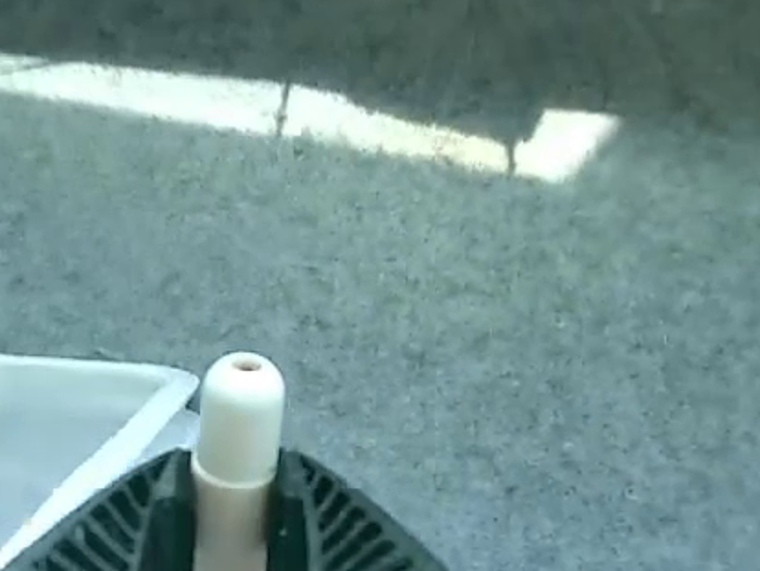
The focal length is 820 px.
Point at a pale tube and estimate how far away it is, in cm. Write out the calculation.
Position in the image: (235, 454)
Opposite edges: (196, 549), (265, 557)
Apparent size = sqrt((265 - 196)**2 + (557 - 549)**2) = 69 px
Physical size ~ 1.1 cm
Depth = focal length * physical size / apparent size = 820 * 1.1 / 69 = 13.1 cm
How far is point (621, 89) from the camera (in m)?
0.34
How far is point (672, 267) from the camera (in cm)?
30.1
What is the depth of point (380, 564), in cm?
10.2
